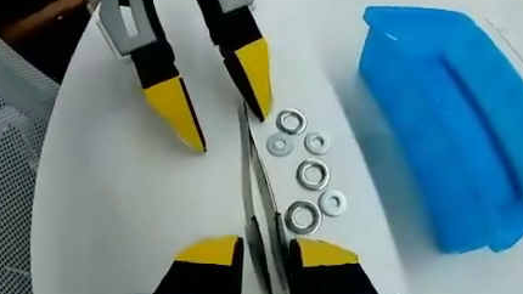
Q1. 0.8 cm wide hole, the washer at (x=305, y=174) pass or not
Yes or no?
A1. No.

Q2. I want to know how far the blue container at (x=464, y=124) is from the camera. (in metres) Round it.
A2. 0.16 m.

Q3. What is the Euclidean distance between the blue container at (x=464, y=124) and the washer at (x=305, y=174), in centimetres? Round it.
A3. 14 cm.

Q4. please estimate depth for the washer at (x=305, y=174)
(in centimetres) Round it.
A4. 14 cm.

